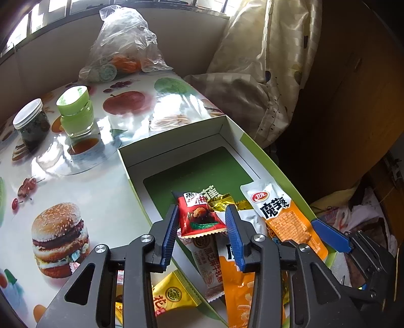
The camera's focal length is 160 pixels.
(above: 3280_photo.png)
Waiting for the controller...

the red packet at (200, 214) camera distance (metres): 0.120
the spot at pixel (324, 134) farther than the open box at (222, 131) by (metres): 0.360
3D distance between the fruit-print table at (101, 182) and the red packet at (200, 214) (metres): 0.118
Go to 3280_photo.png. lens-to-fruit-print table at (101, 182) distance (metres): 0.150
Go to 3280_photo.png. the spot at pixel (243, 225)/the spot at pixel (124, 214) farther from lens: spot at pixel (124, 214)
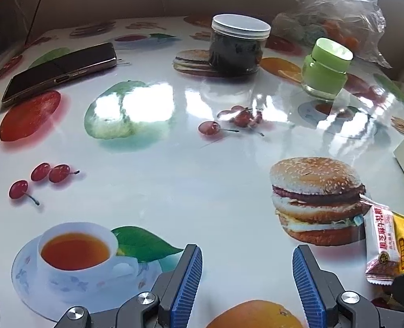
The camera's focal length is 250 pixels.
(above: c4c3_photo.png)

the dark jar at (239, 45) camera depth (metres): 0.255
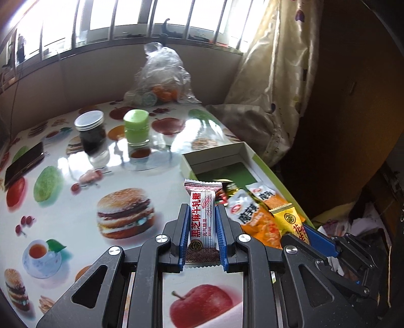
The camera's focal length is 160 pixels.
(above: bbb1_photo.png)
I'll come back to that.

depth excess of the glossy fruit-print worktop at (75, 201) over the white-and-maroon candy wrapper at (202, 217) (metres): 0.081
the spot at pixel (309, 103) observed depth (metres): 0.607
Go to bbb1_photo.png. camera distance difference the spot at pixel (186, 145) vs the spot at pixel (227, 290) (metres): 0.178
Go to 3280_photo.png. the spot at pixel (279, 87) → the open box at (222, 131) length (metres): 0.374
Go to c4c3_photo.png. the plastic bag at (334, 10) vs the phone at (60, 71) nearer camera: phone
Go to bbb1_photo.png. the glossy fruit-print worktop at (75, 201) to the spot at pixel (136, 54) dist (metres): 0.493
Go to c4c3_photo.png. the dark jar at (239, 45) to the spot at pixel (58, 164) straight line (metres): 0.219
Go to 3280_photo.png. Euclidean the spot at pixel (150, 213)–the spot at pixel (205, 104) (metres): 0.217
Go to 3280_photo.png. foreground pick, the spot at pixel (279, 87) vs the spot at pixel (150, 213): spot at pixel (150, 213)
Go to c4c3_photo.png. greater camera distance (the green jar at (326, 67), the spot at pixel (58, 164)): green jar at (326, 67)
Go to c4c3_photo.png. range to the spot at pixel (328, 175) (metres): 0.184
